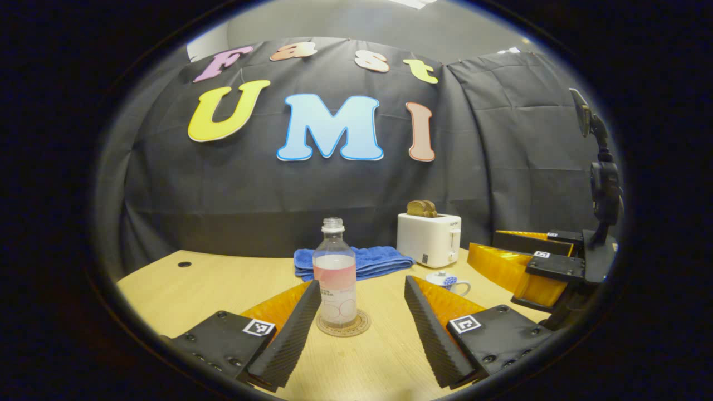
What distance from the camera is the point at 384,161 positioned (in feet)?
2.095

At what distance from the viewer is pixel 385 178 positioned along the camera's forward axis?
2.095ft

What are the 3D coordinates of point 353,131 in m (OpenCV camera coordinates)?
(-0.011, -0.304, 0.607)

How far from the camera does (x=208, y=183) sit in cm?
48.7

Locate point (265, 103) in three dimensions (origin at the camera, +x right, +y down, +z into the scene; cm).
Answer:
(-36.3, -45.2, 53.1)

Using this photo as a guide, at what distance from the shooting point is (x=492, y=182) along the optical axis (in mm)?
675

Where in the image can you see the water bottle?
(334, 272)

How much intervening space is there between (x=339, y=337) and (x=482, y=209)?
2.808 ft

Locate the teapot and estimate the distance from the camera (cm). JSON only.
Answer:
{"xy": [448, 281], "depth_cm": 26.7}

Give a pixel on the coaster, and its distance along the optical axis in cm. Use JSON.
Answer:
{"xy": [350, 330], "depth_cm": 22.3}

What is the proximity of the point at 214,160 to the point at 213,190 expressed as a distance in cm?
13.3

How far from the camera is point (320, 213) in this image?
585 millimetres

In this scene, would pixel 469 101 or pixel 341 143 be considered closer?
pixel 341 143

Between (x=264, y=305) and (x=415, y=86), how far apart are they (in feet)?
3.432

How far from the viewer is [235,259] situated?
497 mm

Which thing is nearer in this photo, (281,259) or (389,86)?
(281,259)

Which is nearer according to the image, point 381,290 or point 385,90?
point 381,290

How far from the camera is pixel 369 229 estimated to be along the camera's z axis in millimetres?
625

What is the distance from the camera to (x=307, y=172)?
1.884 feet

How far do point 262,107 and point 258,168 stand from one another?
292 millimetres
